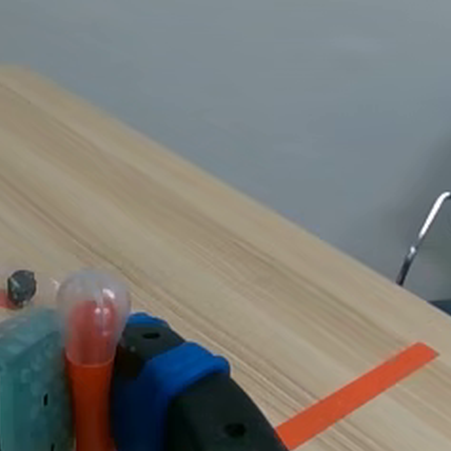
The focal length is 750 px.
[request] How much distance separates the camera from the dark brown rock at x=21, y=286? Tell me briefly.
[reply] Its depth is about 21.0 inches.
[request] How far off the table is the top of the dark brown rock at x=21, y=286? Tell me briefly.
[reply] It reaches 0.8 inches.
